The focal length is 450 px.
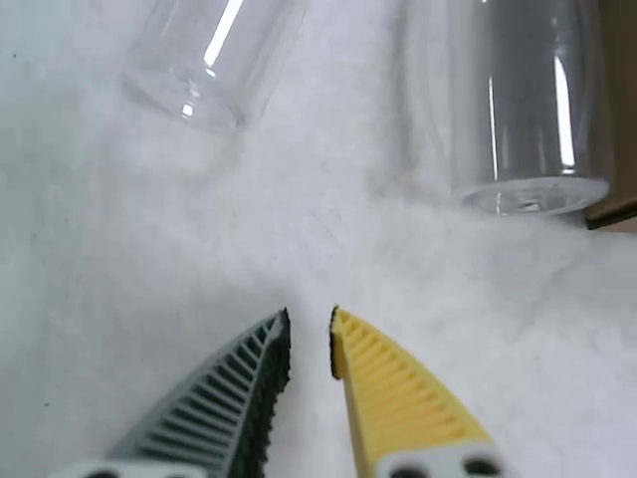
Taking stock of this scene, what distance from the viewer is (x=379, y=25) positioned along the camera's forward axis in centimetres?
16.2

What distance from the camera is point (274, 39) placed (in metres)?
0.164

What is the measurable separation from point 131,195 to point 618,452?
17.7cm

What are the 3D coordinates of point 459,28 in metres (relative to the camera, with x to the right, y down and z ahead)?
(0.049, -0.074, 0.157)

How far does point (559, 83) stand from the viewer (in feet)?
0.469

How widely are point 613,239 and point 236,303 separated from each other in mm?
125

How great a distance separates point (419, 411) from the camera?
0.092 metres

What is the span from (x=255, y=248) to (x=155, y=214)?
3.7 cm

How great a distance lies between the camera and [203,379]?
100 mm

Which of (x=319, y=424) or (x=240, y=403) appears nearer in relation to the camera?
(x=240, y=403)

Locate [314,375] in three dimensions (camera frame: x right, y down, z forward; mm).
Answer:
(-2, 43, 144)

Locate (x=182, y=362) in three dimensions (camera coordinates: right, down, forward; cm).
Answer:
(-4.4, 4.0, 14.6)

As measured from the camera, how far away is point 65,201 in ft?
0.520

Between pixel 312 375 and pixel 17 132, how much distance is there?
136mm

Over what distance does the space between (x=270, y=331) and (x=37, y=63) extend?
136 mm

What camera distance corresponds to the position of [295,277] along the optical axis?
5.87 inches

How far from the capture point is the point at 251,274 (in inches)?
5.91

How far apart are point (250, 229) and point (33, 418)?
9.5 cm

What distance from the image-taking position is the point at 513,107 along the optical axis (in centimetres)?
15.1

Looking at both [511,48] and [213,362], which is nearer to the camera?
[213,362]

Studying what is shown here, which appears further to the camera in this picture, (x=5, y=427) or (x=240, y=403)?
(x=5, y=427)
